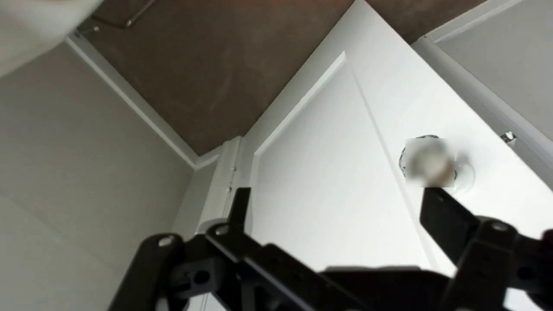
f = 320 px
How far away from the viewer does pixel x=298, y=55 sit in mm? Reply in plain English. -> From the viewpoint of this photo, pixel x=298, y=55 is 1150 mm away.
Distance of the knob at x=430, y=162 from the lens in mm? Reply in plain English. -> The estimated depth of the knob at x=430, y=162 from the camera is 335 mm.
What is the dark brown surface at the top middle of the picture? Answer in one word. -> Floor
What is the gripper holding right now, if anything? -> The gripper isn't holding anything.
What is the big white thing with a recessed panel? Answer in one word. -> Door
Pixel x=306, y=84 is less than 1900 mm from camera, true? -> yes
